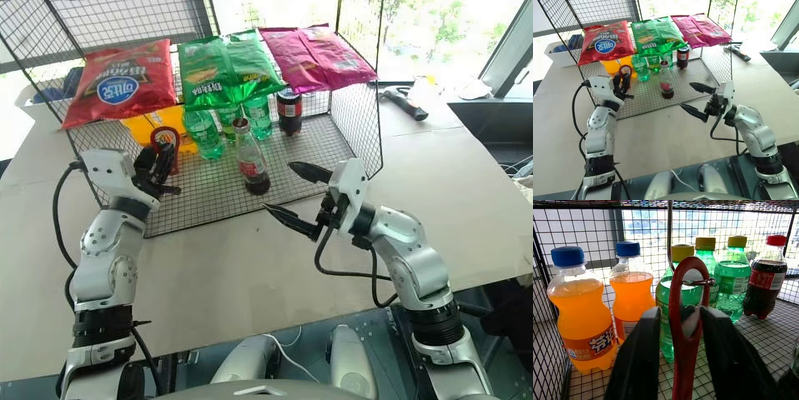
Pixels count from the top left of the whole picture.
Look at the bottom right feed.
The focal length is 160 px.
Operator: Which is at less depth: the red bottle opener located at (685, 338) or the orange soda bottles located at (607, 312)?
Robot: red bottle opener
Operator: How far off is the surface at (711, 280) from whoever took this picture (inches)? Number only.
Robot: 4.4
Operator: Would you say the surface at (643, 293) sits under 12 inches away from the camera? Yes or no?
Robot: yes
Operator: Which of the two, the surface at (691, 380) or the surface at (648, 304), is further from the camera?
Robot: surface at (648, 304)
